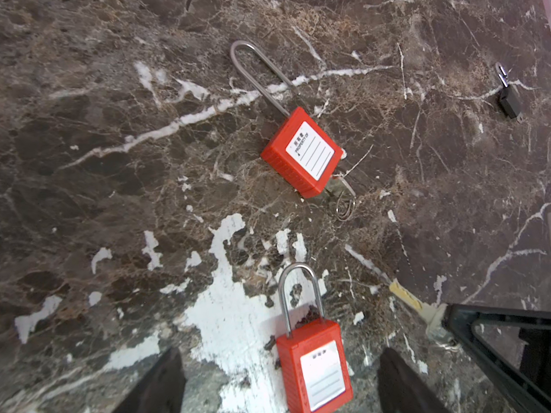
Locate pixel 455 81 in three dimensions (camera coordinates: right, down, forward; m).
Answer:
(0.206, -0.134, 0.326)

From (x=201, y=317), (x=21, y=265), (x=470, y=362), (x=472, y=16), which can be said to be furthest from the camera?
(x=472, y=16)

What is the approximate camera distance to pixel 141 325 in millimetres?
157

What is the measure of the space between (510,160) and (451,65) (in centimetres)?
13.9

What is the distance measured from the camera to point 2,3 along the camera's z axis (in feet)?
0.476

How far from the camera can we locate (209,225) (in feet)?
0.590

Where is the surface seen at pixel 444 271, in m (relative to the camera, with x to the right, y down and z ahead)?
(0.160, 0.057, 0.275)

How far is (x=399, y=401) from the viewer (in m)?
0.079

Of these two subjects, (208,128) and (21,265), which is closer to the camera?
(21,265)

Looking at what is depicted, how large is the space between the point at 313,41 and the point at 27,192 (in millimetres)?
215

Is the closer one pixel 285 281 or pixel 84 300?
pixel 84 300

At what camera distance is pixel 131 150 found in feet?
0.540

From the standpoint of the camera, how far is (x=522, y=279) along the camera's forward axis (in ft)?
1.110

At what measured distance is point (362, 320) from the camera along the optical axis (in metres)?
0.225

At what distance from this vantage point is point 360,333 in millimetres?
222

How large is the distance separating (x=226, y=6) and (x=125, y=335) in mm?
207

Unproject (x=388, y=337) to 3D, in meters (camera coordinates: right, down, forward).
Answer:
(0.091, 0.098, 0.235)

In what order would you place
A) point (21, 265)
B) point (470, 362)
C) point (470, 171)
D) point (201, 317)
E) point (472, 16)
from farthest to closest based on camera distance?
point (472, 16)
point (470, 171)
point (470, 362)
point (201, 317)
point (21, 265)

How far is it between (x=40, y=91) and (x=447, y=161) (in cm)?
33.5

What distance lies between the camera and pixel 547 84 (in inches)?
17.45

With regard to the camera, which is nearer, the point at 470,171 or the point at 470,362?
the point at 470,362

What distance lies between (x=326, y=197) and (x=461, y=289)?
0.177m

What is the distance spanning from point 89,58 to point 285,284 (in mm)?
172
